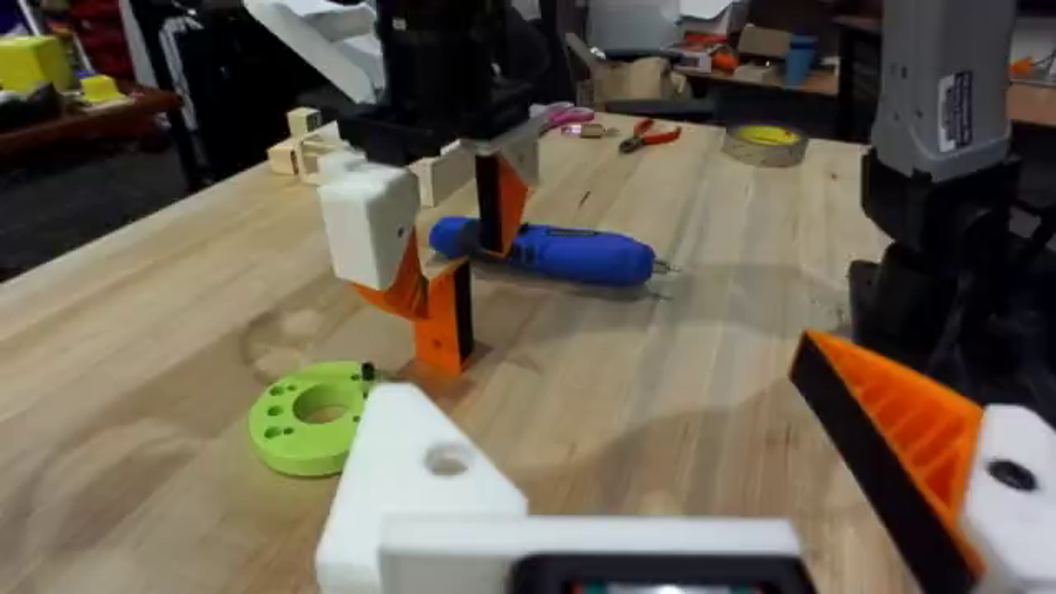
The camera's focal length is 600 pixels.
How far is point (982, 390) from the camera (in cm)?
40.4
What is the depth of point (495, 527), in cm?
10.6
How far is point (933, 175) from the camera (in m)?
0.362
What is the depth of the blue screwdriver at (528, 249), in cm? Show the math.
True span ≈ 22.9 cm
Opposite edges: (429, 237), (671, 267)
Apparent span = √((671 − 429)² + (267 − 237)²) = 244 px
Distance = focal length × true span ÷ apparent span = 600 × 22.9 ÷ 244 = 56.3 cm
